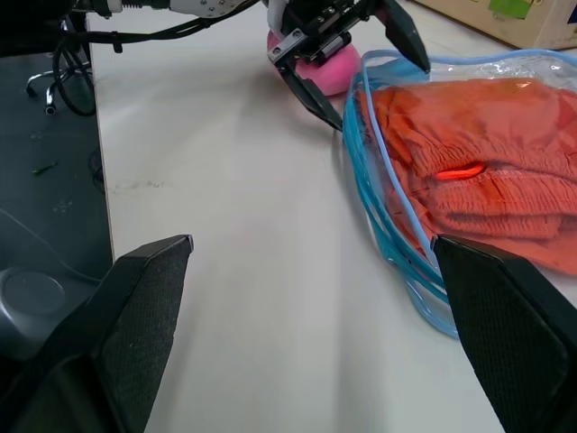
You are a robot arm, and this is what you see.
**Of pixel (195, 201) and pixel (159, 280), which one is farther from the camera?**
Pixel (195, 201).

**Estimate, in the real 3D scene, the distance from pixel (568, 286) to pixel (159, 280). [meters]**
0.200 m.

**Which object, pixel (548, 310) or pixel (166, 259), has more distance to the camera?**
Pixel (166, 259).

**Which is closer to the camera if you compare pixel (568, 286) and pixel (445, 17)?**
Pixel (568, 286).

**please estimate depth for pixel (552, 161)
[meters]**
0.216 m.

**If you stretched a string from pixel (195, 201) straight to pixel (166, 259), how long would it be? [meters]**
0.159 m.

